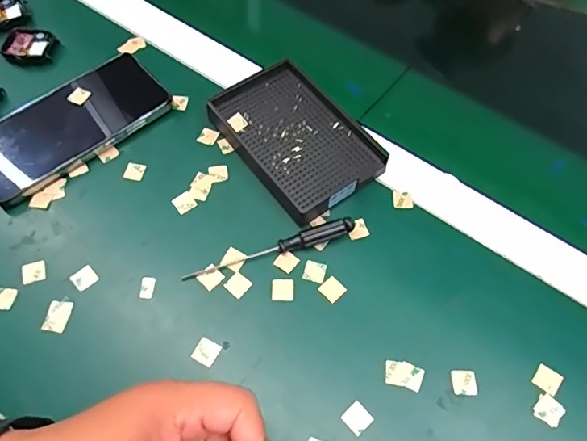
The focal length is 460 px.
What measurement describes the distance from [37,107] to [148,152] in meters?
0.105

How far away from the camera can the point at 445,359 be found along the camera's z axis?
31.7 centimetres

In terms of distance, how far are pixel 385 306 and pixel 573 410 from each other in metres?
0.136

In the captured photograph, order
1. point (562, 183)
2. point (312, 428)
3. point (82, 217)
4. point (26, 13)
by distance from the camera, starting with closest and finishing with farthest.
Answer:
point (312, 428) < point (82, 217) < point (562, 183) < point (26, 13)

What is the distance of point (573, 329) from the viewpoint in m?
0.325

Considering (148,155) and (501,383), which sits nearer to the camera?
(501,383)

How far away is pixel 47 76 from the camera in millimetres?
420

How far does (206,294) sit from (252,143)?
0.433ft

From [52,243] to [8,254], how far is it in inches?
1.26

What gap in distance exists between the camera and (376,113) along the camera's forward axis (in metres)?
0.424

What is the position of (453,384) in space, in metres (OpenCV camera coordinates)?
(0.107, 0.109, 0.308)

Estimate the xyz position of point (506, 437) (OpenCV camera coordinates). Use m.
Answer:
(0.137, 0.139, 0.294)

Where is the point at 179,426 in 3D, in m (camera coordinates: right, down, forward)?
(-0.058, 0.104, 0.233)

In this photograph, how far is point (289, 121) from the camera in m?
0.393

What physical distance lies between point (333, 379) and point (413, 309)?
0.078 meters

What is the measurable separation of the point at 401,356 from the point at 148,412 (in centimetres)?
17.1

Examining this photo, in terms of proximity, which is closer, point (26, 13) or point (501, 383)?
point (501, 383)

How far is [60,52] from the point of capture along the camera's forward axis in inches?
17.34

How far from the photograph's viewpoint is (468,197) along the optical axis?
38.3 centimetres

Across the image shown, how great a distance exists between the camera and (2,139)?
0.379 metres

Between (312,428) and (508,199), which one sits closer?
(312,428)

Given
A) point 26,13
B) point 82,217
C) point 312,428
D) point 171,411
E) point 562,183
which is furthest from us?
point 26,13

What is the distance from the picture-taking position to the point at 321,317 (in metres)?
0.330
